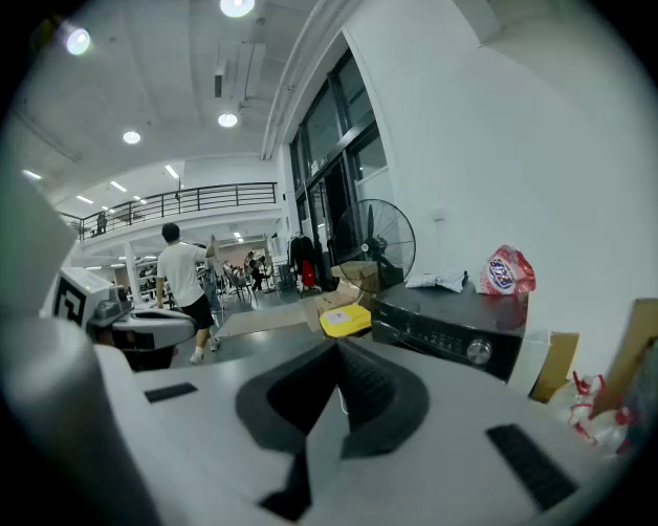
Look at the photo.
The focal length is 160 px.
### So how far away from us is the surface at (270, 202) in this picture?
roughly 4956 mm

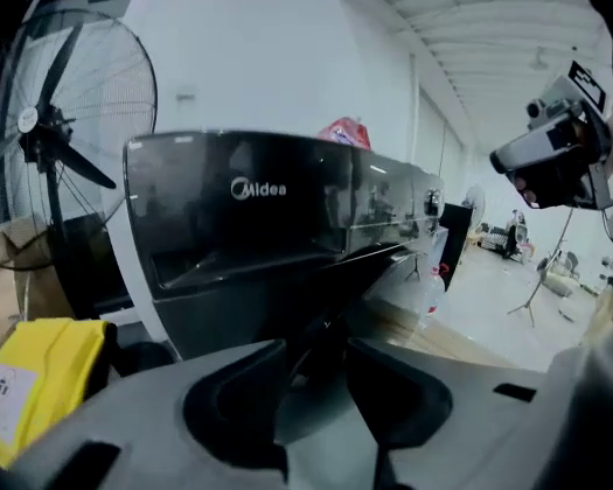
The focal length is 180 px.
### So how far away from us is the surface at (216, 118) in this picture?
roughly 667 mm

